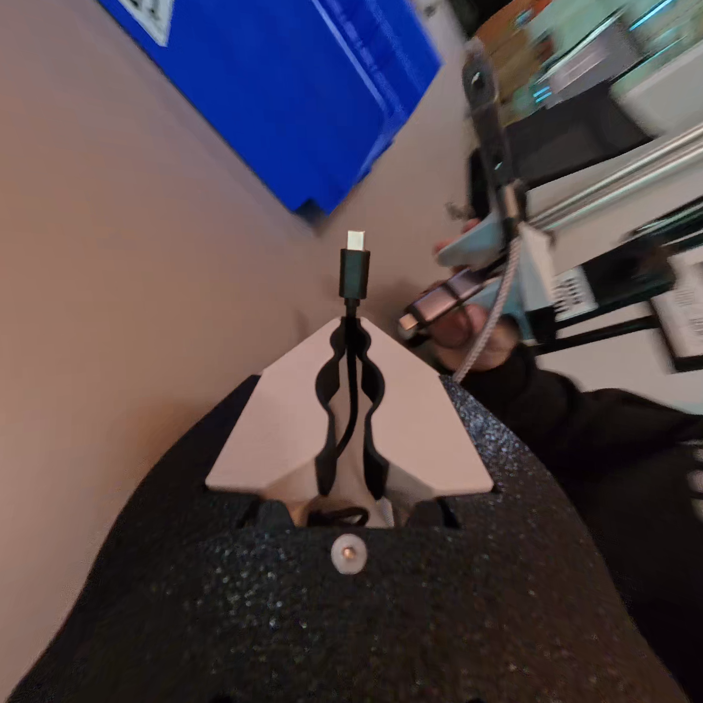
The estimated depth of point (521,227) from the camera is 0.134 m.
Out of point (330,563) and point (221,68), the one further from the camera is point (221,68).
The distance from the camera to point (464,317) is 0.205 m.
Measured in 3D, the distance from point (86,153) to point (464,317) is 0.231 m.
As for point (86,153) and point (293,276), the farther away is point (293,276).
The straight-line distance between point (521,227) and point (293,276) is 0.146 m.
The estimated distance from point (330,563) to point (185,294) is 0.157 m.
